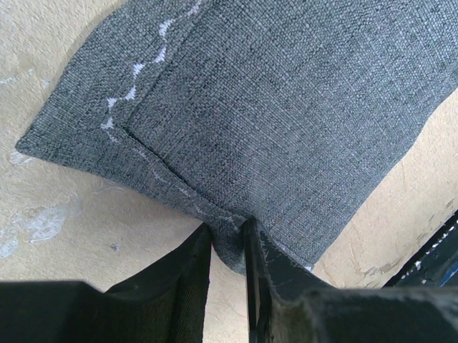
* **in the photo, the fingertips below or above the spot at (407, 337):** above
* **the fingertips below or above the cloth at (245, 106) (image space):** below
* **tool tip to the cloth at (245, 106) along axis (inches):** 1
